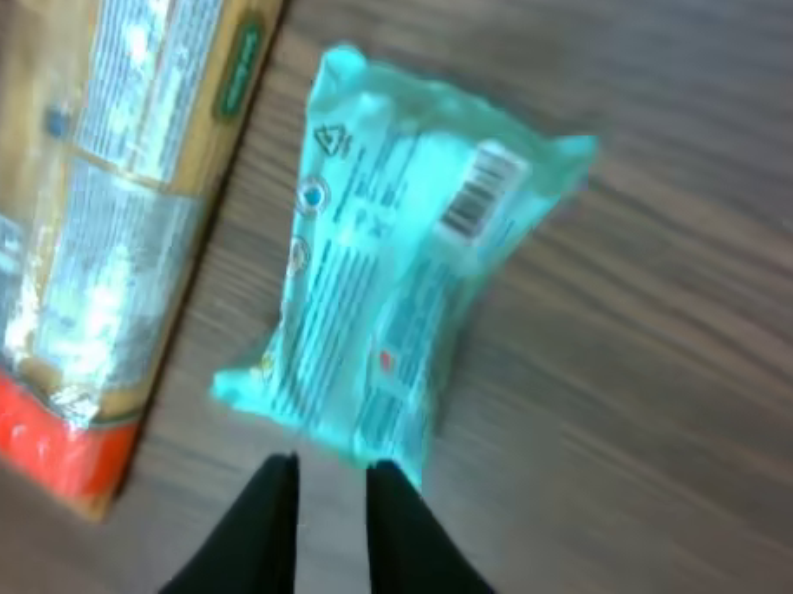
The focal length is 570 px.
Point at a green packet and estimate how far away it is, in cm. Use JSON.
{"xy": [432, 178], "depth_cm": 15.5}
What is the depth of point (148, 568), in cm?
26.9
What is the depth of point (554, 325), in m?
0.18
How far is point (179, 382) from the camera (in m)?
0.23
